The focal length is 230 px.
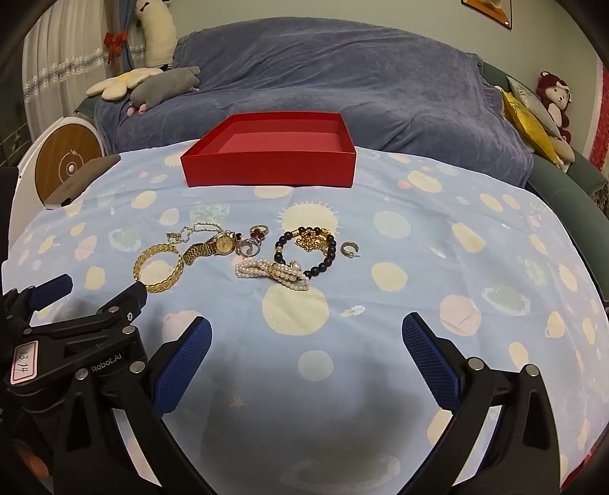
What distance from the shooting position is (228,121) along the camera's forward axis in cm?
42.6

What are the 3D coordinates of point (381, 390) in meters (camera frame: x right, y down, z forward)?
(0.053, 0.098, 0.133)

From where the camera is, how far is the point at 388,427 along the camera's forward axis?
11.3cm

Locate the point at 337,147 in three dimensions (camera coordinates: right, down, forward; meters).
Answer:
(0.060, -0.184, 0.404)

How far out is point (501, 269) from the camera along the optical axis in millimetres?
206

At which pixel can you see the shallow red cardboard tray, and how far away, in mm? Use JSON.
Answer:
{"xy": [270, 168], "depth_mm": 288}

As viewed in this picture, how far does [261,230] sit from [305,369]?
0.484ft

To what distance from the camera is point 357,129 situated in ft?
2.481

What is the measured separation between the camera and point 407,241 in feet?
0.789

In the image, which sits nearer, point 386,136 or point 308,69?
point 386,136

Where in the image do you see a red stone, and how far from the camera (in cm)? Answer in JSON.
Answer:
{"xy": [260, 229], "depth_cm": 24.5}

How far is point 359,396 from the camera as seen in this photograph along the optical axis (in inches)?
5.17

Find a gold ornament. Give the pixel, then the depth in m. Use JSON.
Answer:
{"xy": [322, 248], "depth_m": 0.230}

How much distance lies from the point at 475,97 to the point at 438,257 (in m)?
1.353

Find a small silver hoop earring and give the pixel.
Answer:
(349,249)

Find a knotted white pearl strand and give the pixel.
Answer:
(276, 273)

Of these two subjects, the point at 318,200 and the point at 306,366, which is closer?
the point at 306,366

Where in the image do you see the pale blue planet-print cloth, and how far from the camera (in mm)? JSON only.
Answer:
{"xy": [419, 236], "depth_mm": 246}

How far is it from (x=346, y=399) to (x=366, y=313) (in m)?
0.071

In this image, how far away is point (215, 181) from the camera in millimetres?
304

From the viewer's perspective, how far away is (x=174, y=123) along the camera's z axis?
31.29 inches

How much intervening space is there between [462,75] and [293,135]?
1322 mm
